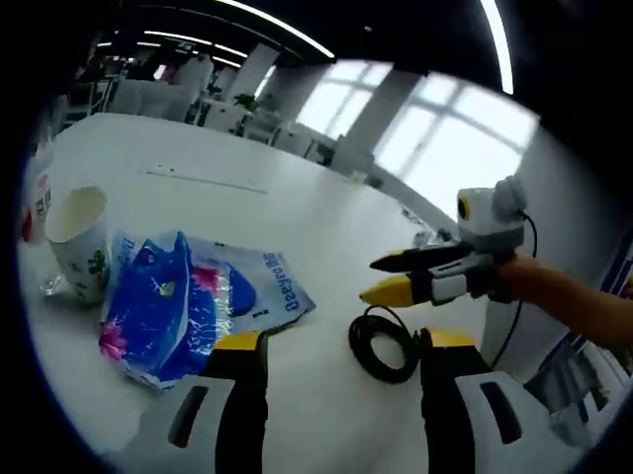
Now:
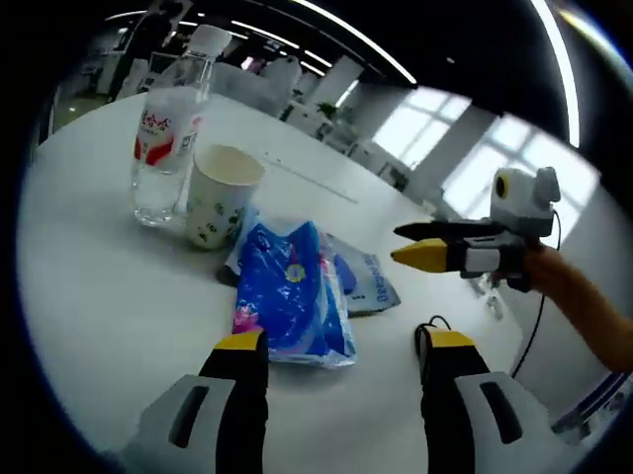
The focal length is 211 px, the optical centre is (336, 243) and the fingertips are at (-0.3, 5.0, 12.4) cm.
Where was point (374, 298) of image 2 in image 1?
[281, 309]
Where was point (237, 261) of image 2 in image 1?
[109, 308]
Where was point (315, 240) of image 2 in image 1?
[186, 254]
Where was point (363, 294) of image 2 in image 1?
[266, 308]
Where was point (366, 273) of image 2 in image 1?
[269, 279]
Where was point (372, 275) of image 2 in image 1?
[276, 279]
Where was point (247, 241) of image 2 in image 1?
[119, 282]
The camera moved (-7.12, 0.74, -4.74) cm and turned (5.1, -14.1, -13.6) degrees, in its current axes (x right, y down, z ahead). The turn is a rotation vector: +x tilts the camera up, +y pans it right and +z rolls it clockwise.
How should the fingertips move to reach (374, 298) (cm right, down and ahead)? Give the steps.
In image 1: (281, 309)
Lens distortion: too large to triangulate
Depth by eye ≈ 26.1 cm
Right of the camera ≈ 4.9 cm
Down from the camera ≈ 7.2 cm
From the fingertips = (right, down, depth) - fingertips = (4.9, 7.2, 26.1) - (-0.3, 5.0, 12.4) = (5.2, 2.2, 13.7) cm
Would closing now pinch that exact spot? no
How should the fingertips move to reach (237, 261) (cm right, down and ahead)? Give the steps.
In image 1: (109, 308)
Lens distortion: too large to triangulate
Depth by eye ≈ 16.7 cm
Right of the camera ≈ -8.5 cm
Down from the camera ≈ 1.6 cm
From the fingertips = (right, down, depth) - fingertips = (-8.5, 1.6, 16.7) - (-0.3, 5.0, 12.4) = (-8.2, -3.4, 4.3) cm
Would closing now pinch that exact spot? no
